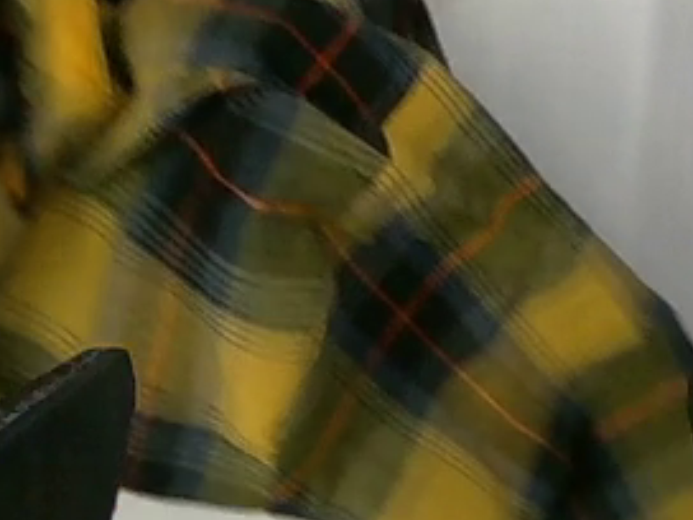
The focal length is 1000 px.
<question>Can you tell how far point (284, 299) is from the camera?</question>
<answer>319 millimetres</answer>
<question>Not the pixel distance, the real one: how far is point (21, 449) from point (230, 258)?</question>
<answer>203 millimetres</answer>
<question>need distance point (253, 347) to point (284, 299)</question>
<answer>18 millimetres</answer>
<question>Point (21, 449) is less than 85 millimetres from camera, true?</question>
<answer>nope</answer>
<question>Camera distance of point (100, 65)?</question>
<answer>310 millimetres</answer>
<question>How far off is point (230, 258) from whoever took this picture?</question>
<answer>315 millimetres</answer>
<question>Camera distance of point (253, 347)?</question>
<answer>320 millimetres</answer>
